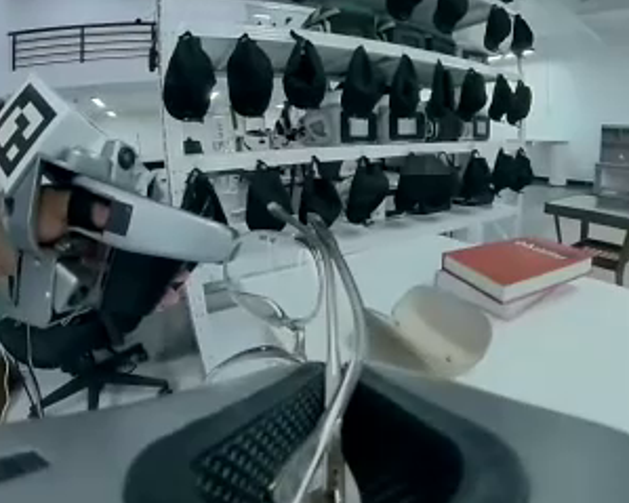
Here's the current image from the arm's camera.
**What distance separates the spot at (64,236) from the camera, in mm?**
That's 198 mm.

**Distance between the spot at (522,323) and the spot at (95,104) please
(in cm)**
Roughly 761.8 cm in a straight line.

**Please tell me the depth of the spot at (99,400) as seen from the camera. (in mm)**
Its depth is about 1241 mm.

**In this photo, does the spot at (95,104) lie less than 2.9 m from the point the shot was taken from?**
No.

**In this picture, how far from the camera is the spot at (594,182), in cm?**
It's roughly 374.5 cm from the lens.

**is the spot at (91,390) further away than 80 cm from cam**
Yes.

